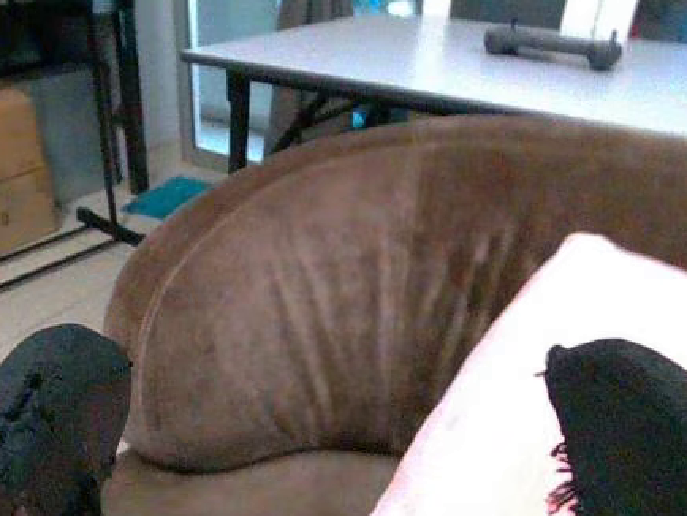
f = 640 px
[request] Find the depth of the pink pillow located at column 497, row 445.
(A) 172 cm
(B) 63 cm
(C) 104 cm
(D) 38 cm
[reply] D
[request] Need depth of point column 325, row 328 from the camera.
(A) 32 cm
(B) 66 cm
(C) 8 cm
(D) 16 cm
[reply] B
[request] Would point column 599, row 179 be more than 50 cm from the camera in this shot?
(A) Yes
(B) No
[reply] A
